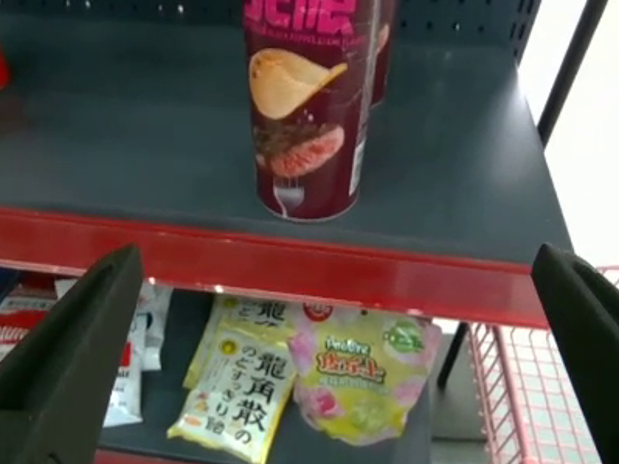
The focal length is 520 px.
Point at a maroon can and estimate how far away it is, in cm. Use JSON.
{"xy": [309, 36], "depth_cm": 23.1}
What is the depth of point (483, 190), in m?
0.338
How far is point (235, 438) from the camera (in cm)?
64.0
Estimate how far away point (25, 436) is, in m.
0.074
